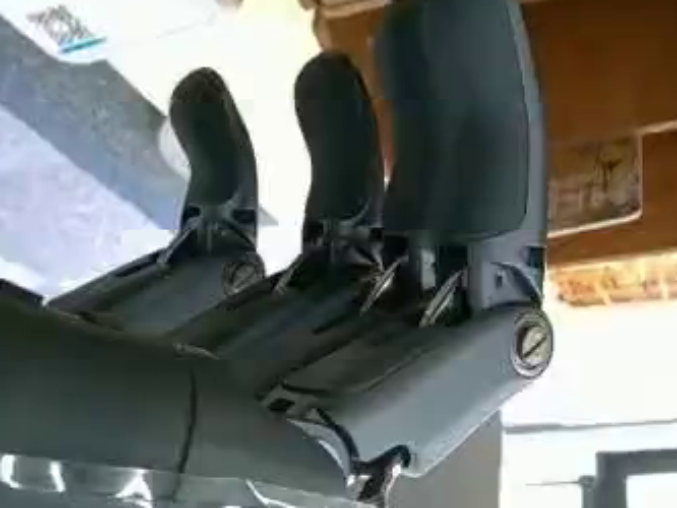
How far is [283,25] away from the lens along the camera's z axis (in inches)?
14.36

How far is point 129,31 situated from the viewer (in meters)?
0.337

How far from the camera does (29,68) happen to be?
1.737 m

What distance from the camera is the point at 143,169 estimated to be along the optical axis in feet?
6.710

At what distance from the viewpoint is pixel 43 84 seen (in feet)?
5.834

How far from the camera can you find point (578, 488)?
3419 mm

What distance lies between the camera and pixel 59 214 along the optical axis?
227.5 centimetres

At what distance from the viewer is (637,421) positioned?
3261 mm

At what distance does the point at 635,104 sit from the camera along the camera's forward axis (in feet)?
0.688
